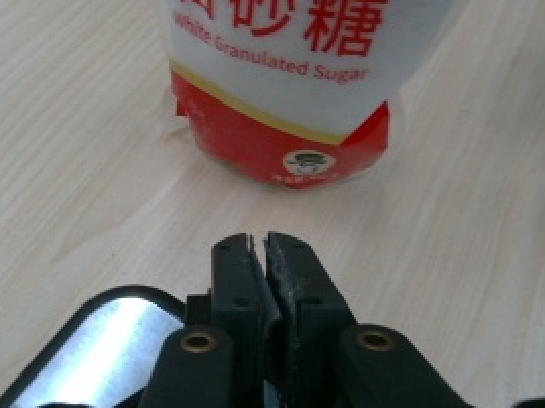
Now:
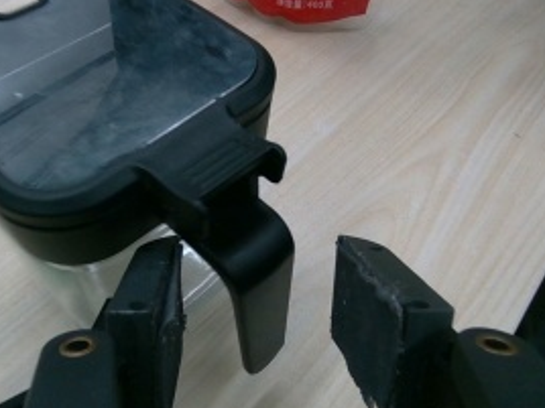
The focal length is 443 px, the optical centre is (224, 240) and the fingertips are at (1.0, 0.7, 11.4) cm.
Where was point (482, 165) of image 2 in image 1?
[539, 369]
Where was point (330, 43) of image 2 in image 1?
[338, 205]
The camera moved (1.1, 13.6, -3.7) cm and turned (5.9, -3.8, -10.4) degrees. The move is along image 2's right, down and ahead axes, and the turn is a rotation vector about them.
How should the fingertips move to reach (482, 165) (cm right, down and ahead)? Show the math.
Same point in image 1: (539, 369)
Lens distortion: small
Corrected for the turn = (539, 369) rotated by (-5.9, 3.8, 10.4) degrees = (565, 492)
Parallax in y = 492 - 165 = 327 px
Pixels from centre = 492 - 240 = 252 px
Depth = (focal length * move down - pixels from centre * move ahead) / parallax = (443 * 13.6 - 252 * (-3.7)) / 327 = (6024.8 - (-932.4)) / 327 = 6957.2 / 327 = 21.3 cm
Right of the camera: about 12.6 cm
Down from the camera: about -3.6 cm
Offset = (right, down, depth) - fingertips = (12.6, -3.6, 21.3) - (1.0, 0.7, 11.4) = (11.6, -4.3, 9.9) cm
If I closed now, would that point be between the fingertips? no
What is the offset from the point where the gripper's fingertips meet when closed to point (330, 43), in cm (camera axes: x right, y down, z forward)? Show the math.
Same point in image 1: (338, 205)
Lens distortion: small
Corrected for the turn = (338, 205) rotated by (-5.9, 3.8, 10.4) degrees = (370, 274)
Parallax in y = 274 - 43 = 231 px
Pixels from centre = 274 - 240 = 34 px
Depth = (focal length * move down - pixels from centre * move ahead) / parallax = (443 * 13.6 - 34 * (-3.7)) / 231 = (6024.8 - (-125.8)) / 231 = 6150.6 / 231 = 26.6 cm
Right of the camera = (x - centre x) * depth / focal length = (330 - 224) * 26.6 / 443 = 6.4 cm
Down from the camera = (y - centre y) * depth / focal length = (43 - 240) * 26.6 / 443 = -11.8 cm
Offset = (right, down, depth) - fingertips = (6.4, -11.8, 26.6) - (1.0, 0.7, 11.4) = (5.4, -12.5, 15.2) cm
If I closed now, would that point be between the fingertips? no
